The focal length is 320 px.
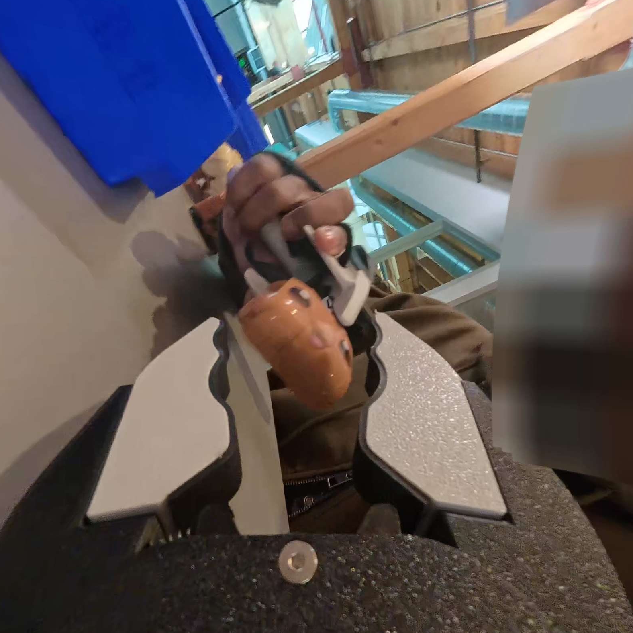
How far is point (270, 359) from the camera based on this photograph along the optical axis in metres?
0.137

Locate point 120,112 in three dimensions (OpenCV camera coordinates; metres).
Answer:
(-0.121, -0.124, 0.205)

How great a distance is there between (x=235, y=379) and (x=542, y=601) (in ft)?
0.893

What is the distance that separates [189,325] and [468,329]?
340 mm

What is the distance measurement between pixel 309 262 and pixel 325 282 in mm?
20

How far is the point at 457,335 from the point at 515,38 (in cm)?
375.5

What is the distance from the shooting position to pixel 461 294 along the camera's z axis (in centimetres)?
257.2

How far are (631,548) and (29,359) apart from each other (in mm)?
374

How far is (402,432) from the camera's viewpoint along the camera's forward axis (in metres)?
0.075

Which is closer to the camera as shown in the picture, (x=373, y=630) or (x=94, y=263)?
(x=373, y=630)

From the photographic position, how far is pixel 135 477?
0.062 metres

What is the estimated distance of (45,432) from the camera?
10.2cm

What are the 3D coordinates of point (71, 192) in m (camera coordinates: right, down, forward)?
(-0.140, -0.070, 0.185)

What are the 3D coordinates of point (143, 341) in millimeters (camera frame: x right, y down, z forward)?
(-101, 16, 184)

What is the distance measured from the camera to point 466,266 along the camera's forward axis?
3.531 m

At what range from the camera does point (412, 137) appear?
1787mm

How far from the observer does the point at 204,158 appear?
0.735 ft

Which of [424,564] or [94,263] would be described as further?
[94,263]

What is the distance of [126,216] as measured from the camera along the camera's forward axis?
237 millimetres

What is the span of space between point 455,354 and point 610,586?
0.361 m
